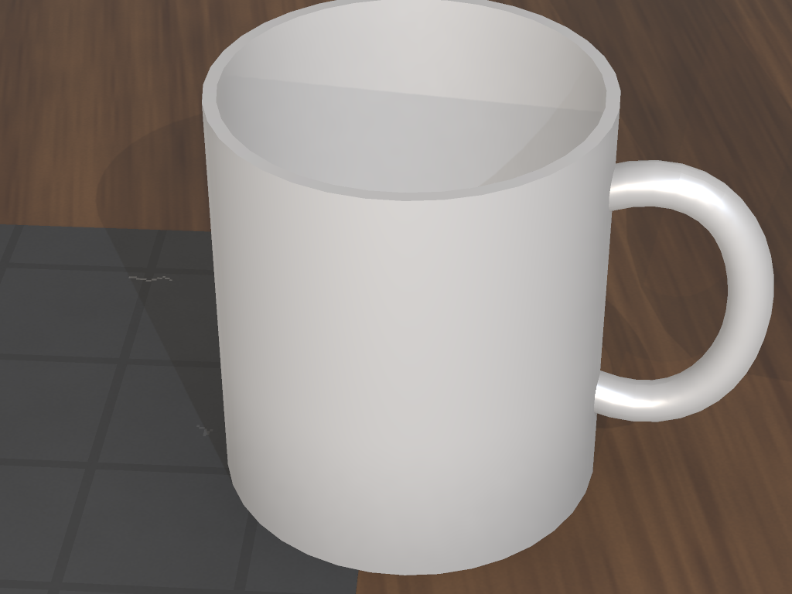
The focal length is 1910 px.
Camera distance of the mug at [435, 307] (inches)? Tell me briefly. Around 15.2 in.
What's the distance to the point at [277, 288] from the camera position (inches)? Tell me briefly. Roughly 15.6 in.
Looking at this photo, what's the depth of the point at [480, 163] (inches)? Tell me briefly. Around 18.2 in.
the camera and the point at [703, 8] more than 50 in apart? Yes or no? No
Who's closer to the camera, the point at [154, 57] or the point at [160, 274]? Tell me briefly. The point at [160, 274], I think.
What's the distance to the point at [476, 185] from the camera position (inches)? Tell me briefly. Somewhere near 18.4 in.
